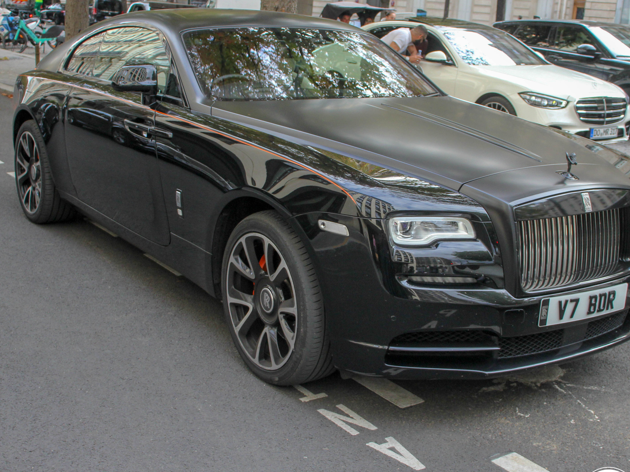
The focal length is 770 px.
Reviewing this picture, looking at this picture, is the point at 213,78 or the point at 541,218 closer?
the point at 541,218

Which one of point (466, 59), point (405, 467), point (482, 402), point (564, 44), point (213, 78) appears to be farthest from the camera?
point (564, 44)

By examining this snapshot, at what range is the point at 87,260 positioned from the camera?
497cm

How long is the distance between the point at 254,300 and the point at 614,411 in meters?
1.63

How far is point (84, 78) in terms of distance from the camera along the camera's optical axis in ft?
16.4

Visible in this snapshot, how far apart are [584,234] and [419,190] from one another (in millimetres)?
729

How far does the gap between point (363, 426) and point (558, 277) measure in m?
0.98

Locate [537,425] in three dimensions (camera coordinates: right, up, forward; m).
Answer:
(0.90, -0.77, 3.11)

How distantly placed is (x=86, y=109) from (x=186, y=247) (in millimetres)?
1382

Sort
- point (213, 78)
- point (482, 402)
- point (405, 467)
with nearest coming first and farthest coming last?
point (405, 467)
point (482, 402)
point (213, 78)

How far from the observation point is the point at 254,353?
3.47 m

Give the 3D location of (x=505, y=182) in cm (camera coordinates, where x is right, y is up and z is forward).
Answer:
(75, 21, 298)

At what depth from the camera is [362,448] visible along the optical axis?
292 centimetres

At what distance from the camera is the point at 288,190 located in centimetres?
314

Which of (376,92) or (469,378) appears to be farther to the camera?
(376,92)

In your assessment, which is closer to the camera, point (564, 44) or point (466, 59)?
point (466, 59)

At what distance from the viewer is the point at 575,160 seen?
11.0ft

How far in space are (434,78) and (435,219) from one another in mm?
7204

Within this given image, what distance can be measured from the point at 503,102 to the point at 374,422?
649cm

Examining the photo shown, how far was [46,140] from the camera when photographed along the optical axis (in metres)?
5.29

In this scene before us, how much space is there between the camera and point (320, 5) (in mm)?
48951

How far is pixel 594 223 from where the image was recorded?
10.2ft

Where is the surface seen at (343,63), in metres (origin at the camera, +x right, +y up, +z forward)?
(0.17, 0.99, 4.39)
